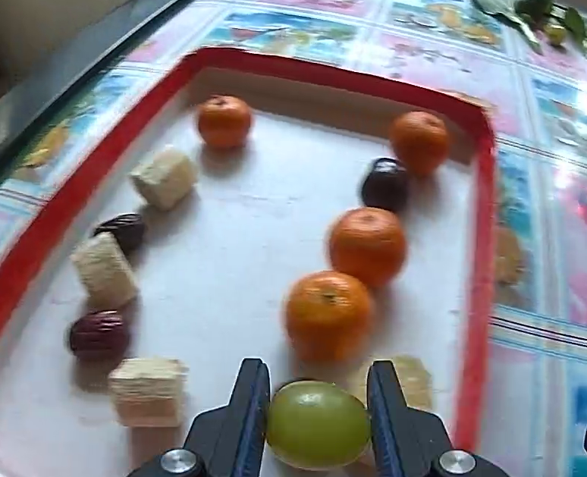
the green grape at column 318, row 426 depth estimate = 104 millimetres
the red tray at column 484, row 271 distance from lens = 198 millimetres
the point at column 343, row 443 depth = 105 millimetres
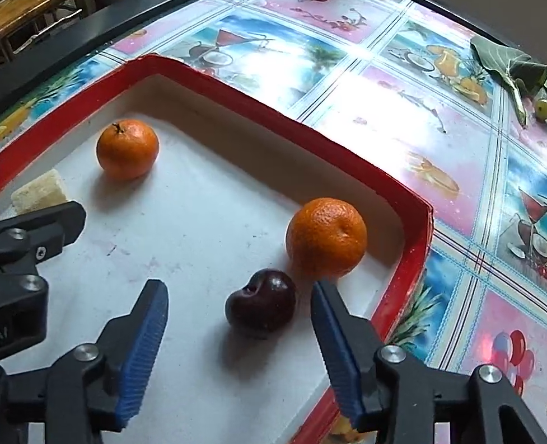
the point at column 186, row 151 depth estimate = 194 millimetres
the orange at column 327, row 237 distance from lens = 141 millimetres
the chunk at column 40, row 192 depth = 141 millimetres
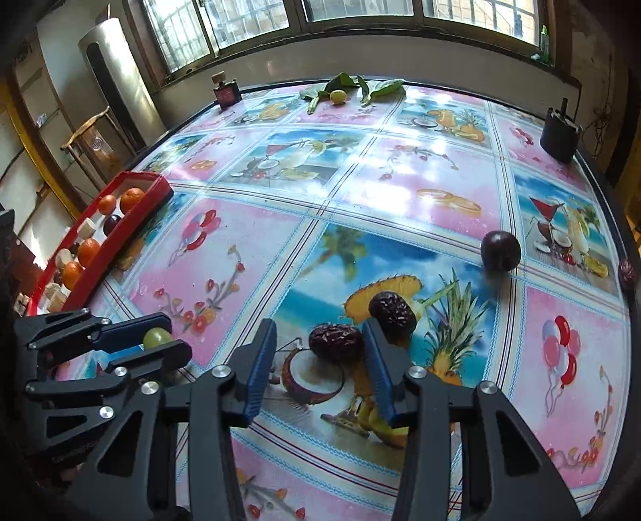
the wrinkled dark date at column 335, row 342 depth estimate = 114 millimetres
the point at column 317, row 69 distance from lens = 958 millimetres
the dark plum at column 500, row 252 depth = 116 millimetres
